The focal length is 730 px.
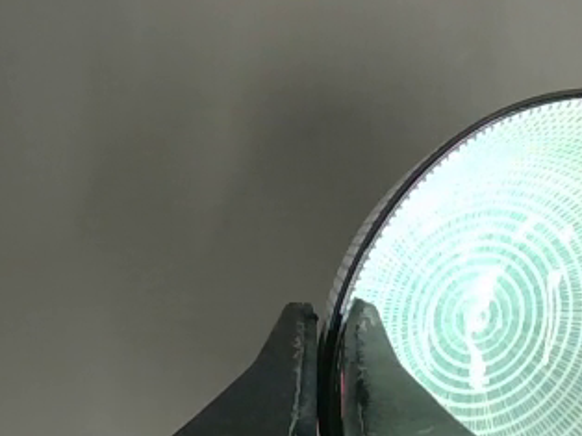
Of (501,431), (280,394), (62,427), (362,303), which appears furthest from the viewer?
(62,427)

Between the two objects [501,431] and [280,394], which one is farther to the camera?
[501,431]

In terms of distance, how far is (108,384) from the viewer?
0.200 m

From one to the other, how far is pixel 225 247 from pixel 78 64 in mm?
62

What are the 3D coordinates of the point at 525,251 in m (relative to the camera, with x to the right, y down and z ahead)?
(0.058, 0.008, 0.178)

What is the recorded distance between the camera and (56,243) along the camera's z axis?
0.194 meters

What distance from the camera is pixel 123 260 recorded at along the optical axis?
0.198 metres

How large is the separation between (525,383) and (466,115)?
0.266ft

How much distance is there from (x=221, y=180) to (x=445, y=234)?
2.54 inches

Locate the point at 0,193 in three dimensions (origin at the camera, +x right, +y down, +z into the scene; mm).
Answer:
(-74, -6, 190)

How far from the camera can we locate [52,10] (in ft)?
0.618

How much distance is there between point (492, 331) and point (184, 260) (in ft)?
0.277

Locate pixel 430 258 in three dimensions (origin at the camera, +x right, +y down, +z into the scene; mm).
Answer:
(34, 10, 174)

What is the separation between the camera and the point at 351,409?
9.0cm

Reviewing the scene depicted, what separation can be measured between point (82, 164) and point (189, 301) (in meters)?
0.047

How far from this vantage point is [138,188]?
0.197m

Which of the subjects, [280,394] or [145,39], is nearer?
[280,394]

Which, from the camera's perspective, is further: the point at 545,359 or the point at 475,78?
the point at 475,78

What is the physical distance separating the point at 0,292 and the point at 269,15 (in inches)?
4.04

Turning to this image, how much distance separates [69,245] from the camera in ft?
0.637

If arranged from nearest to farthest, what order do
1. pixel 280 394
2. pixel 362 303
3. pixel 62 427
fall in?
1. pixel 280 394
2. pixel 362 303
3. pixel 62 427

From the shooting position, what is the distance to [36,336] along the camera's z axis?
0.194m

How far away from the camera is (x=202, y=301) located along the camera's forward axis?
0.667 feet
